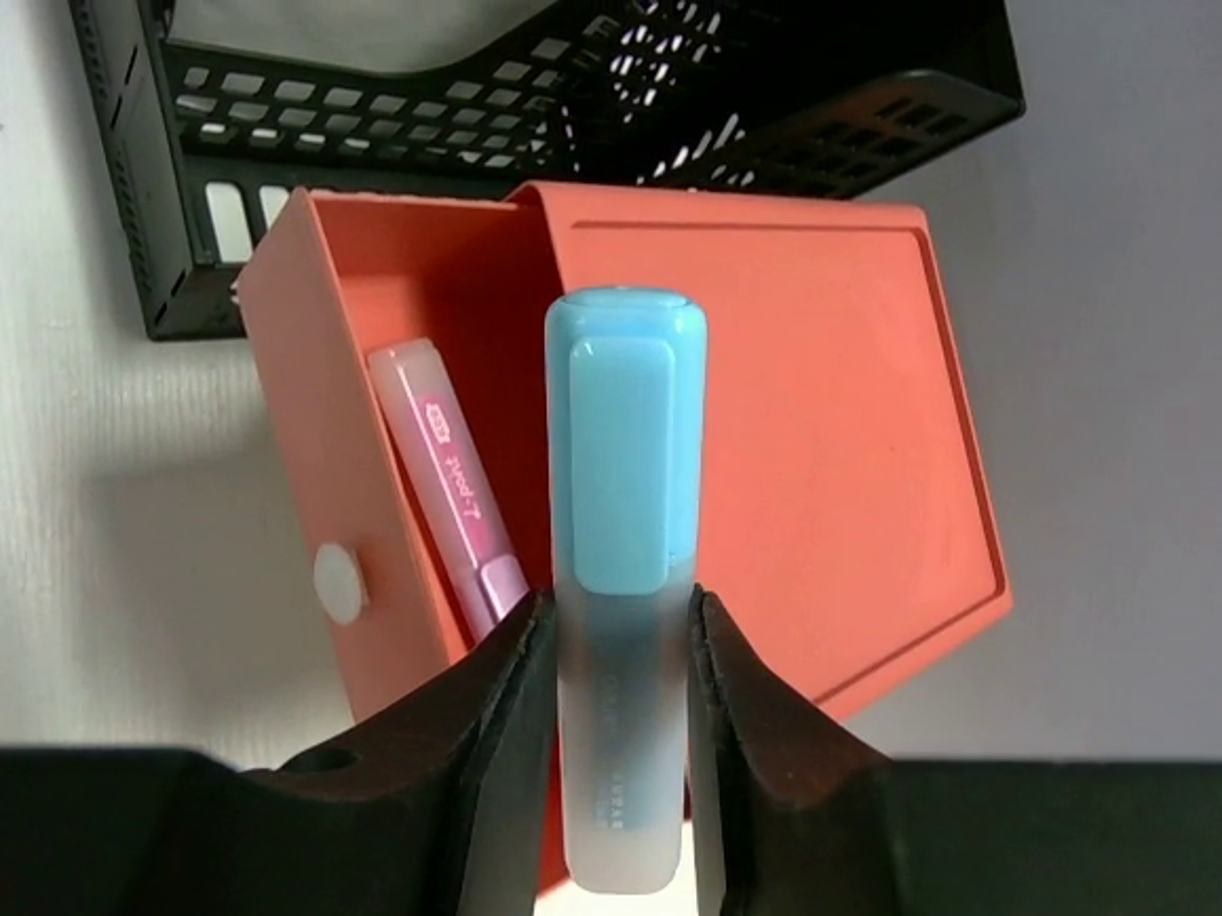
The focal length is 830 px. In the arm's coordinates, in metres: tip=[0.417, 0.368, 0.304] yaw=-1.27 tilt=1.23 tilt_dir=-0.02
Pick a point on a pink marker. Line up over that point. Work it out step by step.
Pink marker: at (412, 385)
Going straight down, the gripper lands at: (212, 658)
Offset right in the picture ≈ 0.006 m
Offset up in the picture ≈ 0.078 m
Picture right, in the arm's axes = (cos(yaw), sin(yaw)) = (cos(-1.27), sin(-1.27)) = (0.296, -0.955)
Picture up, in the arm's axes = (-sin(yaw), cos(yaw)) = (0.955, 0.296)
Move = offset right × picture right + offset up × picture up = 0.006 × (0.296, -0.955) + 0.078 × (0.955, 0.296) = (0.076, 0.017) m
New position = tip + move = (0.417, 0.368) + (0.076, 0.017) = (0.493, 0.385) m
Distance to move = √(0.076² + 0.017²) = 0.078 m
Lined up before moving (within 0.02 m)? 0.078 ≥ 0.02, so no
